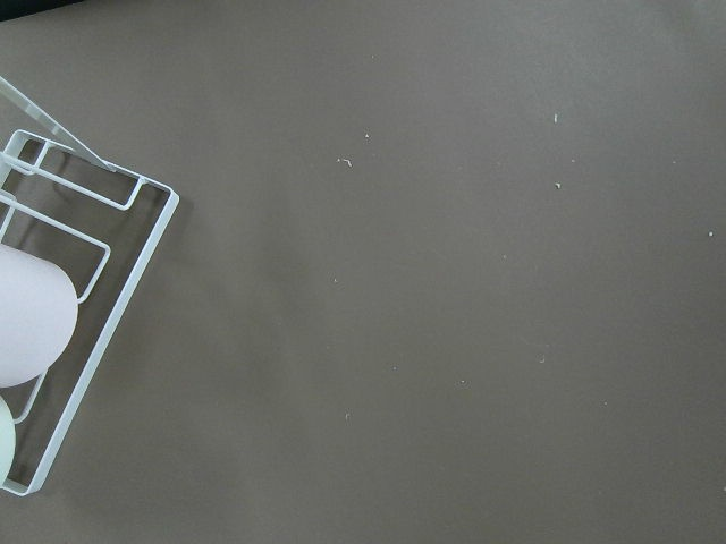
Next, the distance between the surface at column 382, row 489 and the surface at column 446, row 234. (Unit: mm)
approximately 186 mm
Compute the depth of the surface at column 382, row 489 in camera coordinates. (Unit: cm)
approximately 35.8 cm
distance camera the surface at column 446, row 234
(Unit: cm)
approximately 39.2 cm
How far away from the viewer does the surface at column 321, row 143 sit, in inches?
approximately 16.0 in
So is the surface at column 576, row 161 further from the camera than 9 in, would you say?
yes
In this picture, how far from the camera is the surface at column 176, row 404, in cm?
approximately 36.9 cm
